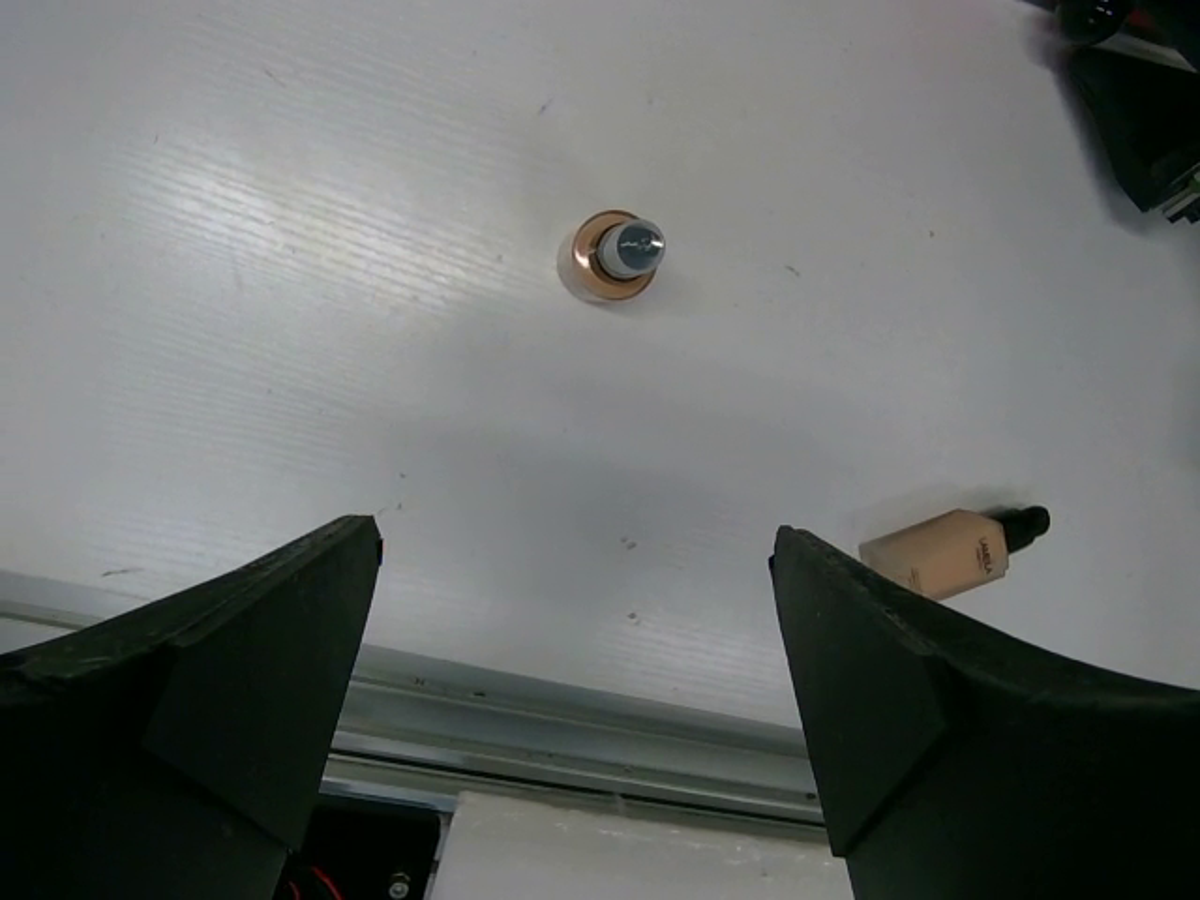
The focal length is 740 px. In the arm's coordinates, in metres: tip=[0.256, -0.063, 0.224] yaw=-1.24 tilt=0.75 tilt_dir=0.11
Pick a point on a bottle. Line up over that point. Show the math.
Bottle: pixel (957, 552)
Going straight down, the gripper lands at: (502, 423)
Error right in the picture ~ 0.231 m
Error up in the picture ~ -0.067 m
Picture right, in the arm's axes = (cos(yaw), sin(yaw)) = (cos(-1.24), sin(-1.24)) = (0.325, -0.946)
Picture up, in the arm's axes = (-sin(yaw), cos(yaw)) = (0.946, 0.325)
Move = error right * picture right + error up * picture up = 0.231 * (0.325, -0.946) + (-0.067) * (0.946, 0.325) = (0.012, -0.240) m
New position = tip + move = (0.256, -0.063) + (0.012, -0.240) = (0.268, -0.303) m
Length of the move = sqrt(0.012**2 + (-0.240)**2) = 0.240 m
Lined up to begin with (within 0.02 m)? 0.240 >= 0.02, so no
